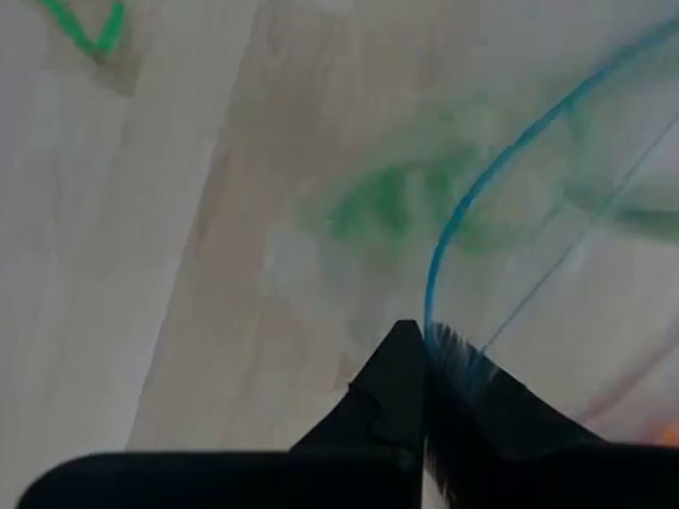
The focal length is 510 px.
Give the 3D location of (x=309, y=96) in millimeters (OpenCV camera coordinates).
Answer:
(-14, -76, 244)

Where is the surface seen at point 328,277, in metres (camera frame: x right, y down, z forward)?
(-0.005, 0.011, 0.247)

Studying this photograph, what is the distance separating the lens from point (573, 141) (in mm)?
254

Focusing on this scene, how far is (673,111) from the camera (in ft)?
0.845

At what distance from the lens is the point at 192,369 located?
0.244 metres

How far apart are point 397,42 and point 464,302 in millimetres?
132

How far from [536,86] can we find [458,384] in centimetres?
22.3

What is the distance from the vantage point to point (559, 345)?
0.257 metres

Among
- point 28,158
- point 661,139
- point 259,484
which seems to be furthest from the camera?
point 661,139

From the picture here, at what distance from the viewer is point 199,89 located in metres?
0.240

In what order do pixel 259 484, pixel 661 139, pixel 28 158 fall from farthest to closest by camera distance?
pixel 661 139, pixel 28 158, pixel 259 484

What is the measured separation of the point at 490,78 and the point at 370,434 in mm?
231

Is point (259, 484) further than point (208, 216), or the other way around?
point (208, 216)

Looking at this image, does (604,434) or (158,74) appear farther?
(604,434)

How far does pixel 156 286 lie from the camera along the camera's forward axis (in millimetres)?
242

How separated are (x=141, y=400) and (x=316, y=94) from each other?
0.166 m

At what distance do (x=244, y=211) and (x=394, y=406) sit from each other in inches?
7.43

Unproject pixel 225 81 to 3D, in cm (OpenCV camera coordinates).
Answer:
(-5.3, -8.1, 24.1)

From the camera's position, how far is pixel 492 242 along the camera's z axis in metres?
0.253

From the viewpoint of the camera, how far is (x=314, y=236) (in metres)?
0.246

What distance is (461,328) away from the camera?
0.253m

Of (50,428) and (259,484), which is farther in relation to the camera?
(50,428)

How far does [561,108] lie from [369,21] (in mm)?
106
